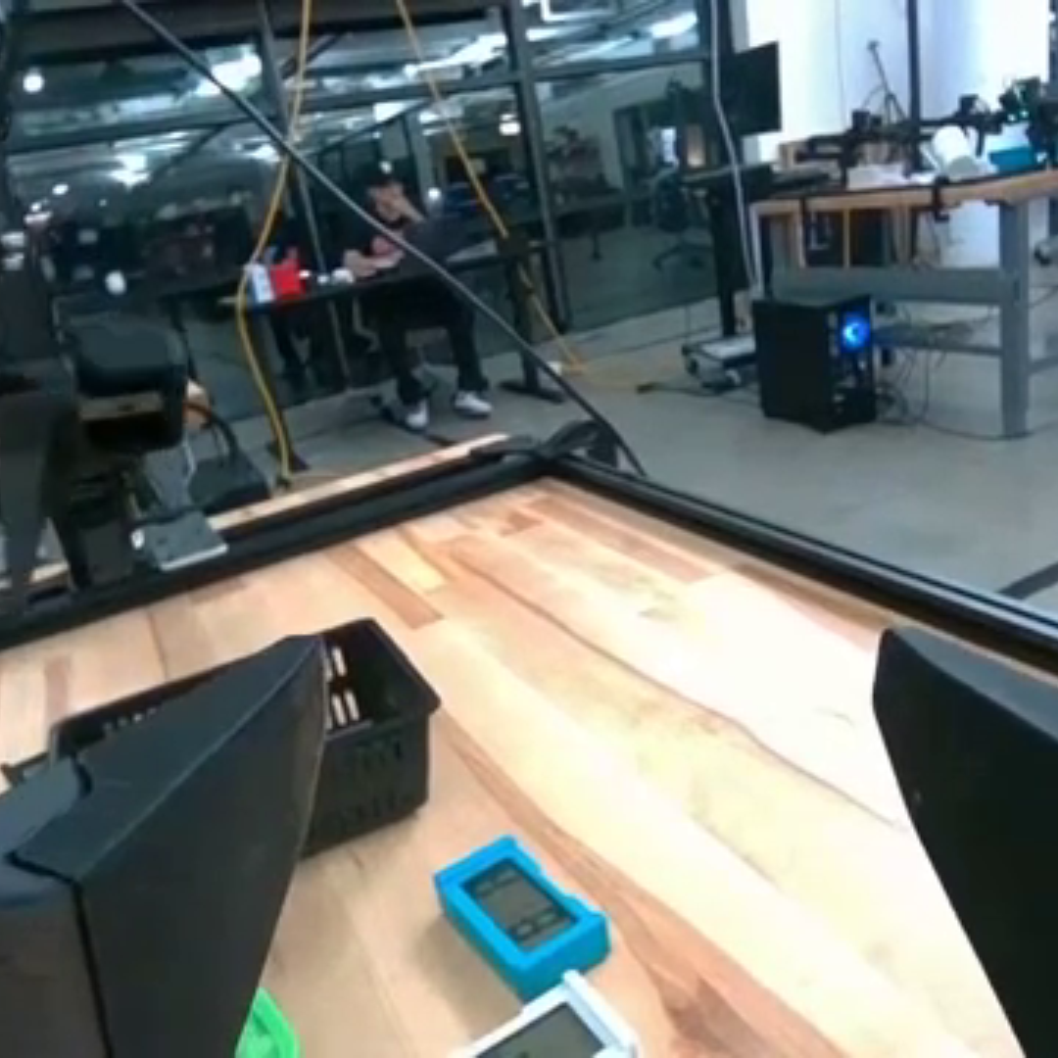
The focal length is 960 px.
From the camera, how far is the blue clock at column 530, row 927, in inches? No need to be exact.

13

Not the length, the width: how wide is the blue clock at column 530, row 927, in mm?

36

